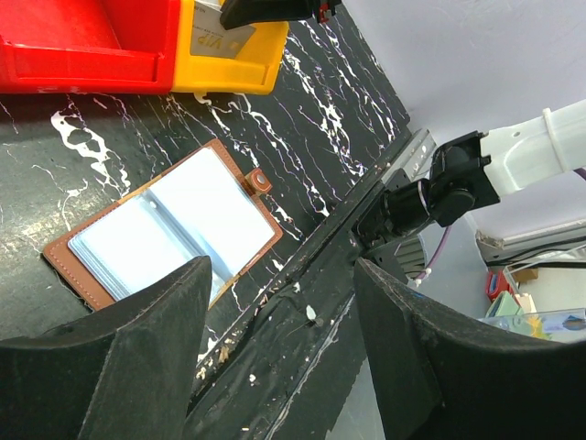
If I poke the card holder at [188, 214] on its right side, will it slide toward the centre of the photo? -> No.
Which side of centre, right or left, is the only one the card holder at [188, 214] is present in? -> Left.
